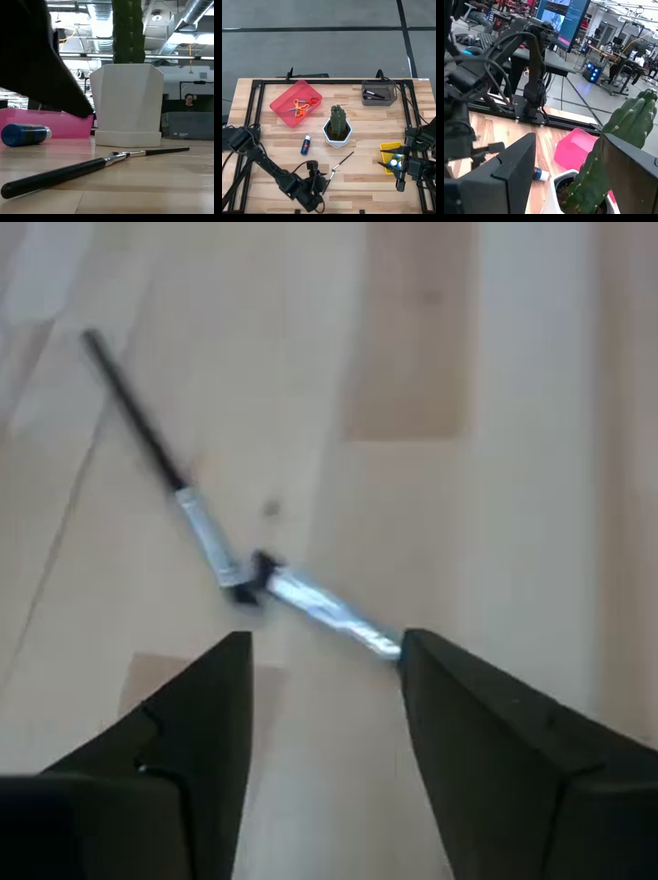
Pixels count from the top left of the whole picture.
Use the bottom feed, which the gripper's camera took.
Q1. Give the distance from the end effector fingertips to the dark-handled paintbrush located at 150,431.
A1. Roughly 13.3 centimeters.

